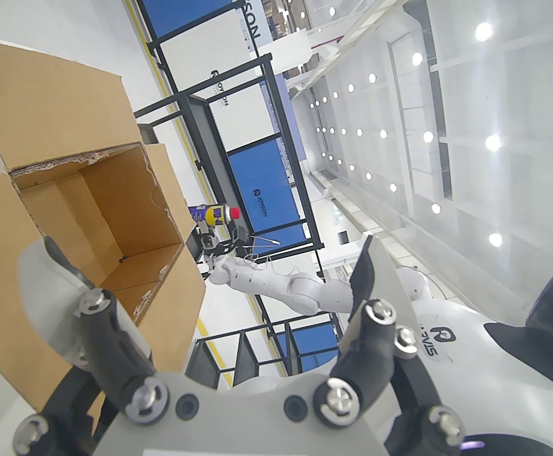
So is the box at (92, 209) further from the camera than 100 centimetres, would you say?
no
So is point (221, 145) further from the camera than 200 centimetres, would you say?
no
So is point (405, 166) further from the camera than 200 centimetres, would you say?
yes
So is point (410, 238) further from the camera than 820 centimetres, would you say?
no
So is point (520, 296) further from the camera than 200 centimetres, would you say?
yes
